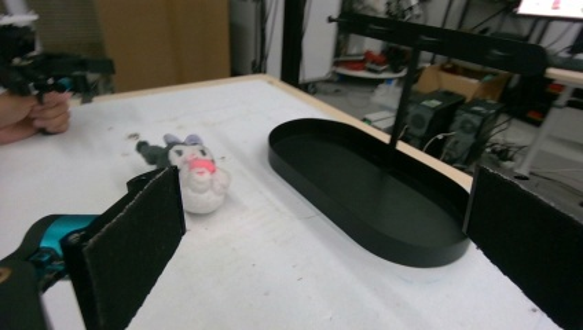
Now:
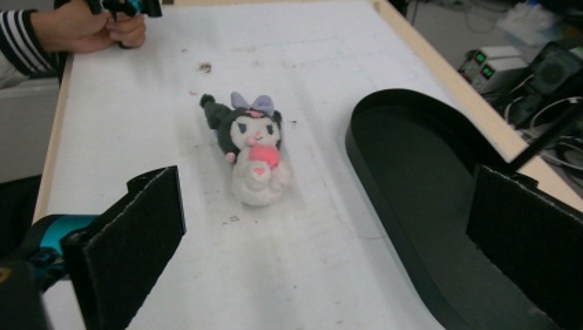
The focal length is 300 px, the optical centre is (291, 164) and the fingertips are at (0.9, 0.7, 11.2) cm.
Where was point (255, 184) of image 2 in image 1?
[198, 185]
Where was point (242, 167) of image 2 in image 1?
[184, 178]
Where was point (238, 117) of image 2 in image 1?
[173, 146]
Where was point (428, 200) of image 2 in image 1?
[346, 184]
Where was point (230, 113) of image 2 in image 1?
[165, 149]
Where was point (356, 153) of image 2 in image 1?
[281, 162]
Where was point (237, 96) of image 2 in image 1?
[169, 136]
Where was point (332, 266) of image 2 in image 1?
[281, 242]
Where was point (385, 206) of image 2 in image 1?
[317, 191]
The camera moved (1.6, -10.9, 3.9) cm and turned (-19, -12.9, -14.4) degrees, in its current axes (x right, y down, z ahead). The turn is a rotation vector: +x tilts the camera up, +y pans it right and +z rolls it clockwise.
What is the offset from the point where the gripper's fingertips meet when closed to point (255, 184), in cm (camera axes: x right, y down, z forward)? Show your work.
Same point in image 1: (198, 185)
Lens distortion: small
With the camera's turn undone = (198, 185) rotated by (19, 12.9, 14.4) degrees = (276, 70)
Parallax in y = 70 - 184 = -114 px
Pixels from centre = 70 - 164 = -94 px
Depth = (focal length * move down - pixels from centre * move ahead) / parallax = (300 * (-10.9) - (-94) * 3.9) / (-114) = (-3270 - (-366.6)) / (-114) = -2903.4 / (-114) = 25.5 cm
Right of the camera = (x - centre x) * depth / focal length = (255 - 291) * 25.5 / 300 = -3.1 cm
Down from the camera = (y - centre y) * depth / focal length = (184 - 164) * 25.5 / 300 = 1.7 cm
From the fingertips = (right, down, depth) - fingertips = (-3.1, 1.7, 25.5) - (0.9, 0.7, 11.2) = (-4.0, 1.0, 14.3) cm
If I closed now, would that point be between the fingertips? no
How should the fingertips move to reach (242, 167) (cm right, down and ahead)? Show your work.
Same point in image 1: (184, 178)
Lens distortion: small
With the camera's turn undone = (184, 178) rotated by (19, 12.9, 14.4) degrees = (264, 60)
Parallax in y = 60 - 167 = -107 px
Pixels from centre = 60 - 164 = -104 px
Depth = (focal length * move down - pixels from centre * move ahead) / parallax = (300 * (-10.9) - (-104) * 3.9) / (-107) = (-3270 - (-405.6)) / (-107) = -2864.4 / (-107) = 26.8 cm
Right of the camera = (x - centre x) * depth / focal length = (242 - 291) * 26.8 / 300 = -4.4 cm
Down from the camera = (y - centre y) * depth / focal length = (167 - 164) * 26.8 / 300 = 0.3 cm
From the fingertips = (right, down, depth) - fingertips = (-4.4, 0.3, 26.8) - (0.9, 0.7, 11.2) = (-5.3, -0.4, 15.6) cm
If I closed now, would that point be between the fingertips? no
